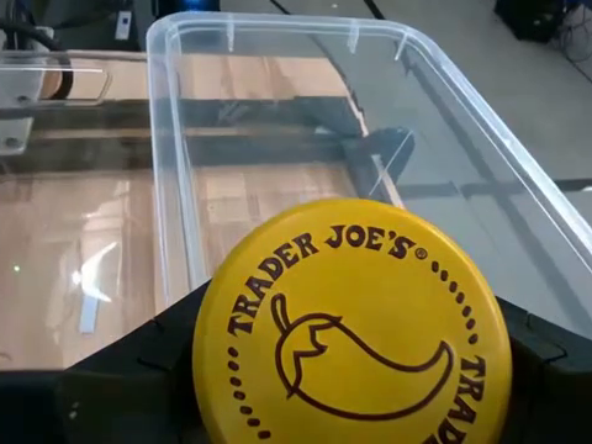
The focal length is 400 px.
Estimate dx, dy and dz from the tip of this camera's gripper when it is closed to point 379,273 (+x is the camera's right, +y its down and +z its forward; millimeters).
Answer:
(2, -9, -47)

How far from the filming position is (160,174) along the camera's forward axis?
16.1 centimetres

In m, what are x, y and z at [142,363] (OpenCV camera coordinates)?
(-0.023, 0.021, 0.059)

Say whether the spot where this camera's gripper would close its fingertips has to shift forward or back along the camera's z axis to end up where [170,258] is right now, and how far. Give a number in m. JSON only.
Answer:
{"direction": "forward", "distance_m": 0.028}

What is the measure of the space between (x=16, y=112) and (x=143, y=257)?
6.60 inches

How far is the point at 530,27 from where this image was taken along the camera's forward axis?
8.499 feet

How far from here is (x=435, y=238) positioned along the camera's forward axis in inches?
2.50

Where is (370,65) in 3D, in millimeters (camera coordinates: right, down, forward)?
(56, -116, 296)

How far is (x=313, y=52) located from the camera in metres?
0.279

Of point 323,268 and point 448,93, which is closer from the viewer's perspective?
point 323,268

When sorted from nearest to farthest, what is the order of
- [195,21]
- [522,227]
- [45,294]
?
[522,227], [195,21], [45,294]

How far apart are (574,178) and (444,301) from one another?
2.191m

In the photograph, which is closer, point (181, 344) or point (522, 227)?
point (181, 344)

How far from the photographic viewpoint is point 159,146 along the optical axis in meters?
0.171

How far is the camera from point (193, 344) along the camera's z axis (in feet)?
0.212

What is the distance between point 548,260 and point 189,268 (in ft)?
0.535

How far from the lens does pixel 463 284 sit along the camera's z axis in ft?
0.203

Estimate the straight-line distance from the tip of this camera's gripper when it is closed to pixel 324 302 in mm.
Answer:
49

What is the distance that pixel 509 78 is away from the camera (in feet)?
7.534

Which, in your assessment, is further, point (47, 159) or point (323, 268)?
point (47, 159)

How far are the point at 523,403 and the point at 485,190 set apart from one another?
0.184m

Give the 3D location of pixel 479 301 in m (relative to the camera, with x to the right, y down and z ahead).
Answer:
(0.028, 0.012, 0.061)

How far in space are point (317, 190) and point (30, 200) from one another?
0.237 metres

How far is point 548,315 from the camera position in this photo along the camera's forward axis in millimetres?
185

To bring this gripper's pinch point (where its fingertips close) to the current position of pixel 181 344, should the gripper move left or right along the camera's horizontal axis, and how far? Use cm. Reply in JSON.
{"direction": "left", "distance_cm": 3.0}

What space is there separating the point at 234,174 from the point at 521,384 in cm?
32.4

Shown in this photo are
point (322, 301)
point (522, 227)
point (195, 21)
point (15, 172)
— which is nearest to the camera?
point (322, 301)
